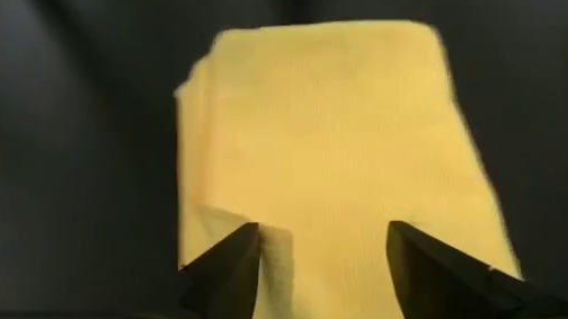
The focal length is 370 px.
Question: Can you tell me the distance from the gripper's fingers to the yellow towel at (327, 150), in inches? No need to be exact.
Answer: 4 inches

